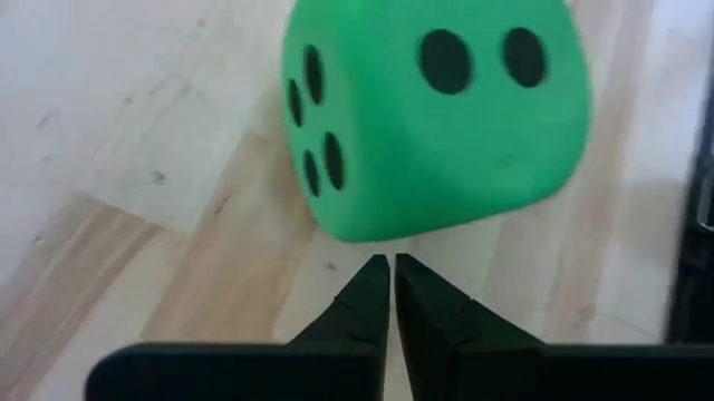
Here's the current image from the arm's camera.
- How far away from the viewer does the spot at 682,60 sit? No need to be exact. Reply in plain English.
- The spot at 682,60 has a depth from the camera of 26 centimetres.
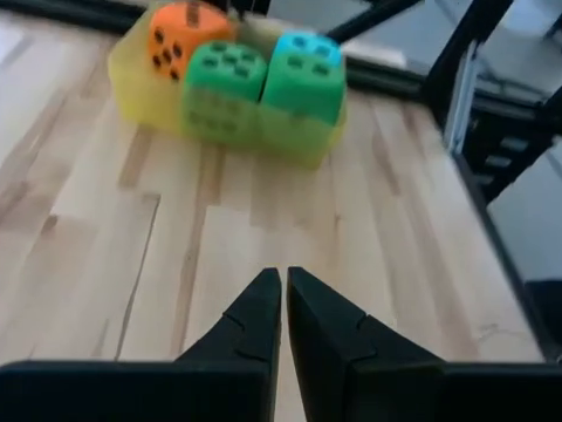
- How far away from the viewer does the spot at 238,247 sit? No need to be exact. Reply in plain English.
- The spot at 238,247 has a depth from the camera of 34 centimetres.
